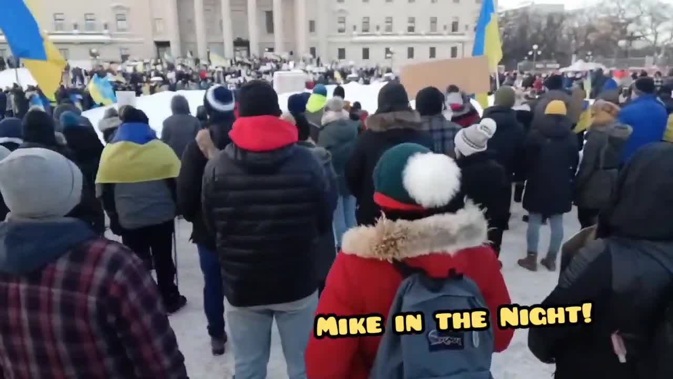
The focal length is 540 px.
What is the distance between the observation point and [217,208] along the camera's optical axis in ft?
8.26

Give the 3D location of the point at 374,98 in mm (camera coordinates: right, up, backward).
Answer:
(1311, 3137, -18641)

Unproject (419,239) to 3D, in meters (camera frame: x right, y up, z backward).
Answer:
(0.23, -0.14, -1.52)

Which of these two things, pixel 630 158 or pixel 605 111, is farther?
pixel 605 111

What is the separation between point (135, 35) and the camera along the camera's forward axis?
2247 inches

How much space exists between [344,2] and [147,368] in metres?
64.6

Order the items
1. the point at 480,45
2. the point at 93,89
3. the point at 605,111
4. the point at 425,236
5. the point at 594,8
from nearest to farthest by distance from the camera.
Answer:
the point at 425,236 → the point at 605,111 → the point at 480,45 → the point at 93,89 → the point at 594,8

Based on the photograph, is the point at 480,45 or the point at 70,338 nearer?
the point at 70,338

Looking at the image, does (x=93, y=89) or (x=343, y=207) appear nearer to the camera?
(x=343, y=207)

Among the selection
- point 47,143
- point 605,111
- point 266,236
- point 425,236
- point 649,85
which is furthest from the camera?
point 649,85

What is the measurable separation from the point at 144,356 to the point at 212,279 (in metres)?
1.86

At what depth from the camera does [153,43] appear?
57.7m

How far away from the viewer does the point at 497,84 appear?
1066 cm

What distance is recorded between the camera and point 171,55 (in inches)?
2119

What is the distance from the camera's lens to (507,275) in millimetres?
5328

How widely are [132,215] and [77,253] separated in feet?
8.02

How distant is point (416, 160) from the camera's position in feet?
5.16

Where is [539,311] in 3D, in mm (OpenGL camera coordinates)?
(704, -422, -1877)

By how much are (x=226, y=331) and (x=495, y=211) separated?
2216mm

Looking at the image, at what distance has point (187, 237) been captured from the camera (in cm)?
664

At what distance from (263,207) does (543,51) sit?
6296 centimetres

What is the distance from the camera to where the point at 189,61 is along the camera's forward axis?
3694 cm

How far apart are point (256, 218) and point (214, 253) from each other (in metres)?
1.06
